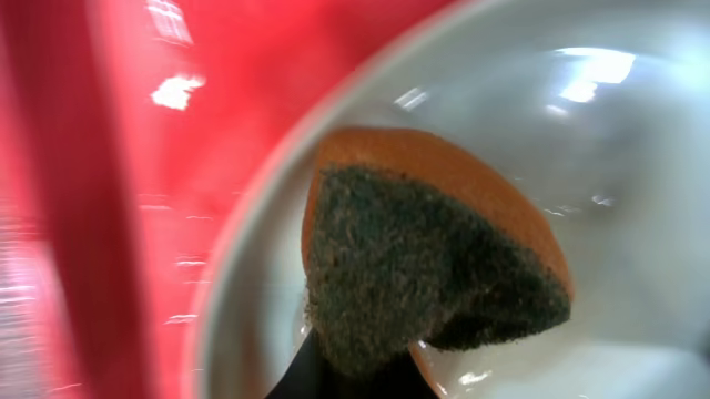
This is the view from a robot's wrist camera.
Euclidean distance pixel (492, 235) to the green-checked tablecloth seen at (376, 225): Not in frame.
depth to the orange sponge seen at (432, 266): 2.9 in.
